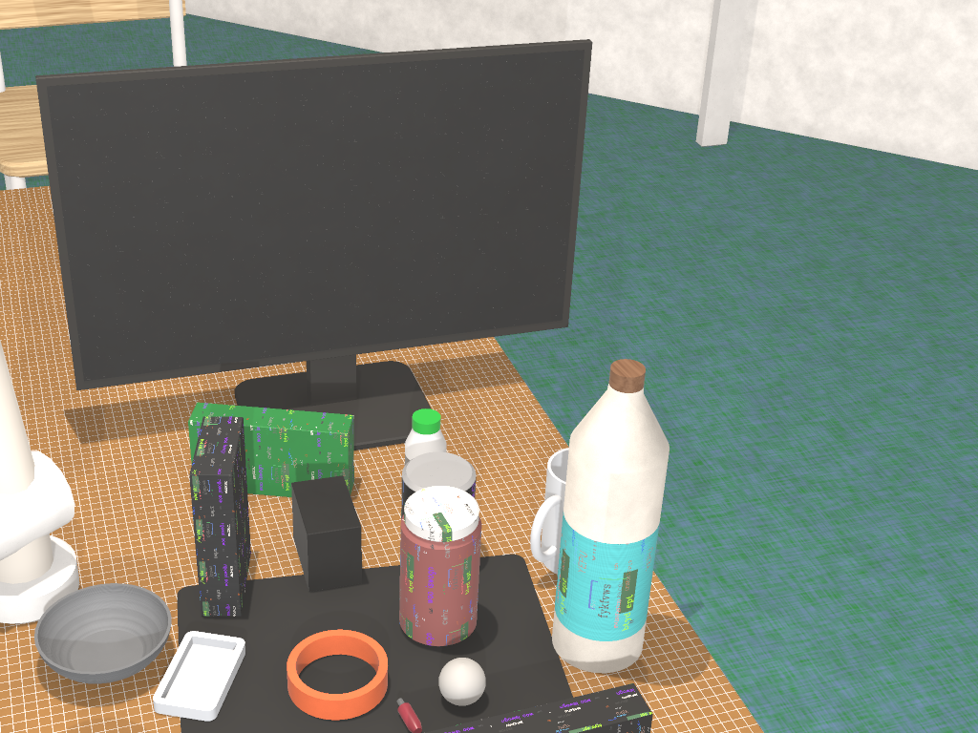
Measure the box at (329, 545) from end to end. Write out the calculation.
Actual span: about 11.2 cm
Edges: (320, 478), (335, 587)
Span in the image = sqrt((335 - 320)^2 + (587 - 478)^2) = 110 px
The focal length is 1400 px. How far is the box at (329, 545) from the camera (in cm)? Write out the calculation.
Depth = focal length * actual span / span in the image = 1400 * 11.2 / 110 = 142.5 cm
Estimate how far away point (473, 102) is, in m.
1.52
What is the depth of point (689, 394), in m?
2.90
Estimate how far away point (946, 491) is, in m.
2.65
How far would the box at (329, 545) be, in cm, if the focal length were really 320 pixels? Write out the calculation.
Depth = focal length * actual span / span in the image = 320 * 11.2 / 110 = 32.6 cm
